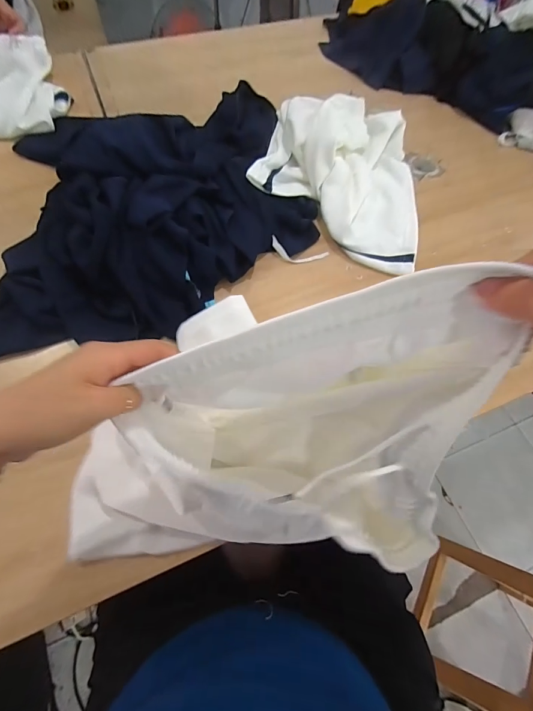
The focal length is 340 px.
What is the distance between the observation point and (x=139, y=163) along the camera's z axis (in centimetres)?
53.0

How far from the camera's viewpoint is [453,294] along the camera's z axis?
196 millimetres

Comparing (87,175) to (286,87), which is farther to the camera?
(286,87)

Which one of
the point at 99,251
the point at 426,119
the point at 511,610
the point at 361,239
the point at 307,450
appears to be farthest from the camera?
the point at 511,610

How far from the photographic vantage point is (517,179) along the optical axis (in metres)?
0.715

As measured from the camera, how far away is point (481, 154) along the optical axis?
75.7 centimetres

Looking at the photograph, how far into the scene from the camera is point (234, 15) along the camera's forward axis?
2052 millimetres

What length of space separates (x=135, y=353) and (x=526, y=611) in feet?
4.579

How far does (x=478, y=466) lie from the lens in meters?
1.232

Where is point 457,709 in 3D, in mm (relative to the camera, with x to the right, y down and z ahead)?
(503, 933, 884)

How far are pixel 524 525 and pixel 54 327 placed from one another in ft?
4.732

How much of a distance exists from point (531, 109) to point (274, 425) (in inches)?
36.33

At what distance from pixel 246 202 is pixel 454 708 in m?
1.346

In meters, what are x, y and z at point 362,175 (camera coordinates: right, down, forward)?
(0.179, -0.337, 0.626)

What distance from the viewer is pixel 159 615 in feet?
1.368

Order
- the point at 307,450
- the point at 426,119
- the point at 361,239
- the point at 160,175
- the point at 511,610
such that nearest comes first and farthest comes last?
the point at 307,450 < the point at 160,175 < the point at 361,239 < the point at 426,119 < the point at 511,610

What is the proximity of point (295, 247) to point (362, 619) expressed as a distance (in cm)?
55.7

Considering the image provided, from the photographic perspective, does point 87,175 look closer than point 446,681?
Yes

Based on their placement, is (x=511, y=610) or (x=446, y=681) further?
(x=511, y=610)

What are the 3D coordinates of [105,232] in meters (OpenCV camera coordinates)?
(-0.230, -0.175, 0.479)

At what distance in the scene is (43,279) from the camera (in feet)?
1.725

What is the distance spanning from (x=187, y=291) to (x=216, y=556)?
0.386 m

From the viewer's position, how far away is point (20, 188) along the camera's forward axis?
62.3 cm
